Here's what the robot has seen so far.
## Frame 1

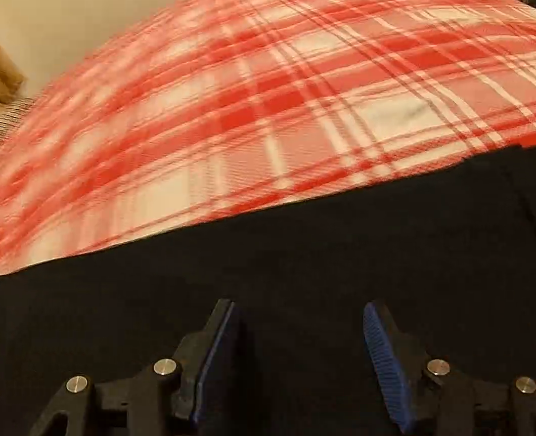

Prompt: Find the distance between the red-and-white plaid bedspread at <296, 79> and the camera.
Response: around 0.252 m

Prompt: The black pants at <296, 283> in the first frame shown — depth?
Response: around 0.131 m

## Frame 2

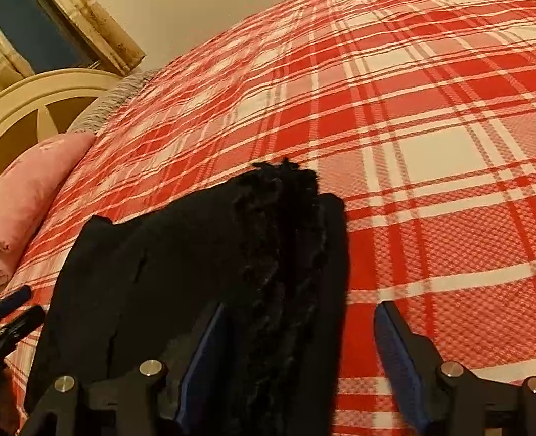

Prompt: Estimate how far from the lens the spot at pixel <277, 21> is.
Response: around 0.710 m

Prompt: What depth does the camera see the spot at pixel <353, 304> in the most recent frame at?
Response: around 0.132 m

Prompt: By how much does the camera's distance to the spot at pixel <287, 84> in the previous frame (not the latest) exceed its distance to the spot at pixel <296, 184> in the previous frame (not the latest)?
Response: around 0.074 m

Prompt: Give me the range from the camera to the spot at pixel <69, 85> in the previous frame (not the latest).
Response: around 0.772 m

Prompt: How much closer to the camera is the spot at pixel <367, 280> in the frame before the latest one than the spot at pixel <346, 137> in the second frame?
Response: 0.092 m

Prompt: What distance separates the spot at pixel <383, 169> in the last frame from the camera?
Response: around 0.173 m

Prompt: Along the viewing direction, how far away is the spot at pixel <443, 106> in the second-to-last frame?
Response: around 0.171 m

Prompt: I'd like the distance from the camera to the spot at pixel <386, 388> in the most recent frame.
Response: around 0.101 m

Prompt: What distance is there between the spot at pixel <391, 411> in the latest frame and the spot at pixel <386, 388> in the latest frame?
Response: around 0.010 m

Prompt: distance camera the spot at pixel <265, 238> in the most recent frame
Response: around 0.131 m

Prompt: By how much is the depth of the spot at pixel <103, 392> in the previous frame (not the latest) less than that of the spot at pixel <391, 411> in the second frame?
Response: 0.028 m

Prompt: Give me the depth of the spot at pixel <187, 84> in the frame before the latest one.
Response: around 0.333 m

